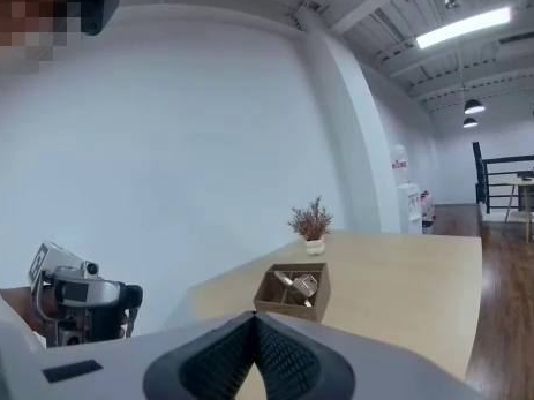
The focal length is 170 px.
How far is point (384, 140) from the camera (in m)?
1.36
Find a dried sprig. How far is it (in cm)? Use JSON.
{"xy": [310, 221], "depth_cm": 78.2}
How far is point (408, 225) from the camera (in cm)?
158.7
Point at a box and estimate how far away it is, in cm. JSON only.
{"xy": [275, 297], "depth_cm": 55.4}
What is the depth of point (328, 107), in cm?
130.7
